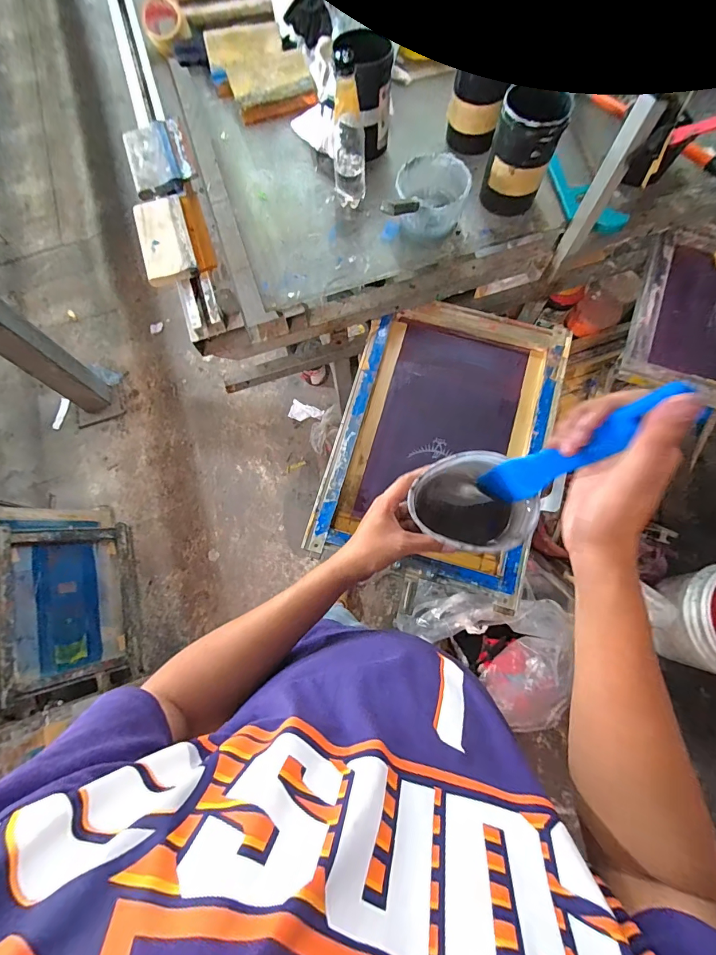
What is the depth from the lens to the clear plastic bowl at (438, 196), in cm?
71.4
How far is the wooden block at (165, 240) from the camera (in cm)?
72.0
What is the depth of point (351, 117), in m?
0.647
